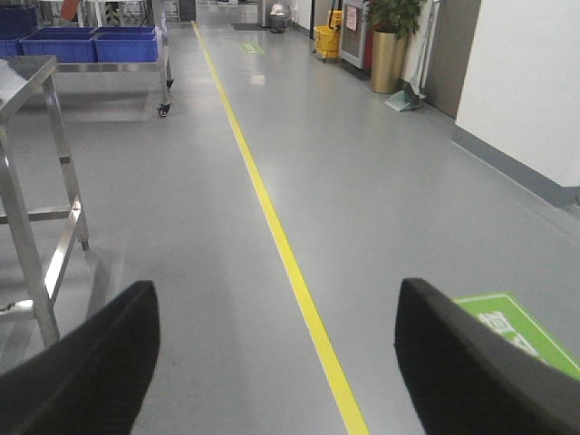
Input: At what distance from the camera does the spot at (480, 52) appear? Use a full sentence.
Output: The camera sees the spot at (480, 52) at a depth of 276.8 cm.
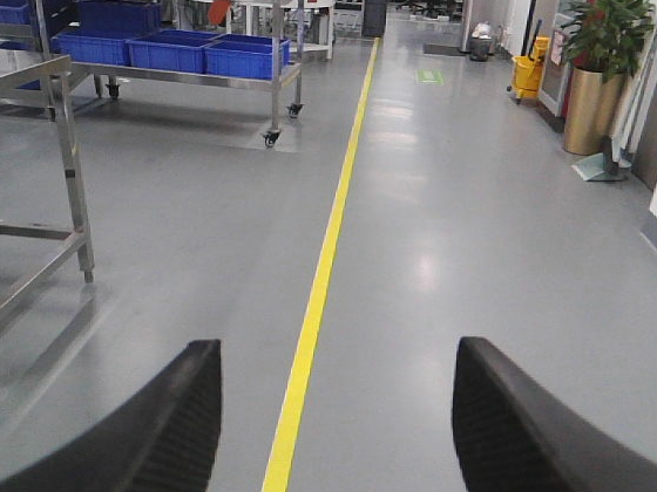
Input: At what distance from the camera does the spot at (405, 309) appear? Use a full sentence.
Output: The camera sees the spot at (405, 309) at a depth of 207.0 cm.
